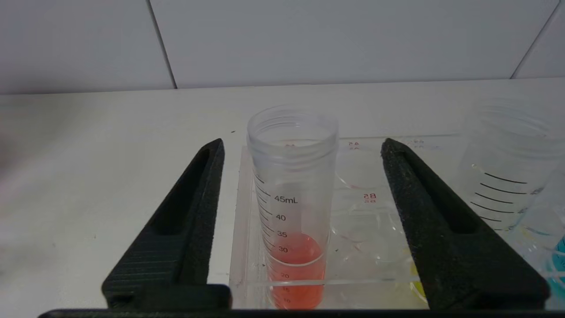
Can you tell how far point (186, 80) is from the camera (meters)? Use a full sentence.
Seen from the camera, point (186, 80) lies at a depth of 0.333 meters.

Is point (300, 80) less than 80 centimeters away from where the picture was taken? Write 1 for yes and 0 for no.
1

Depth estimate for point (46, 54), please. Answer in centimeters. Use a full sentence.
The range from the camera to point (46, 54) is 30.6 centimeters.

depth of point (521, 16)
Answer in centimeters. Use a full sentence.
The estimated depth of point (521, 16) from the camera is 28.6 centimeters.

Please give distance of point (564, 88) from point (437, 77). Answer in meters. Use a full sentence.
The actual distance between point (564, 88) and point (437, 77) is close to 0.140 meters.

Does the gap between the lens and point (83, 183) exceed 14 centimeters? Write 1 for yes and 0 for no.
1

